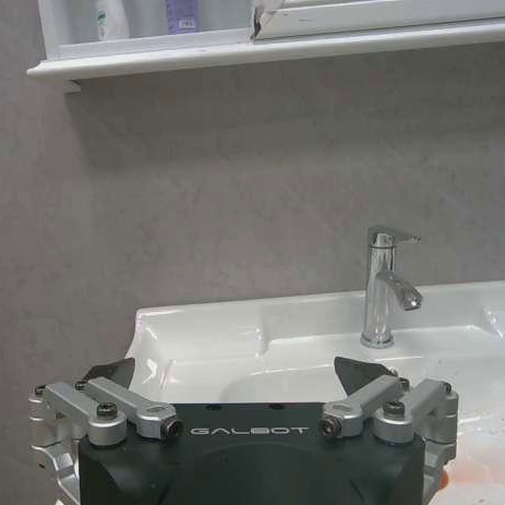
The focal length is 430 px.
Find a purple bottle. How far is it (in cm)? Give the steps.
Pixel: (188, 16)
Edge pixels: (167, 17), (197, 17)
Size in pixels = 197 - 167 = 30 px
Physical size ~ 4.1 cm
Depth = focal length * physical size / size in pixels = 430 * 4.1 / 30 = 58.8 cm
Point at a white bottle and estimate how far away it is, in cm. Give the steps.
Pixel: (113, 26)
Edge pixels: (98, 21), (126, 17)
Size in pixels = sqrt((126 - 98)**2 + (21 - 17)**2) = 28 px
Physical size ~ 3.8 cm
Depth = focal length * physical size / size in pixels = 430 * 3.8 / 28 = 58.4 cm
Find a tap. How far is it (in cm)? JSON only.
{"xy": [384, 284], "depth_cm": 64.9}
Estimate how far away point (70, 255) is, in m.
0.730
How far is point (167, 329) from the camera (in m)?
0.716
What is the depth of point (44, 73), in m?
0.548
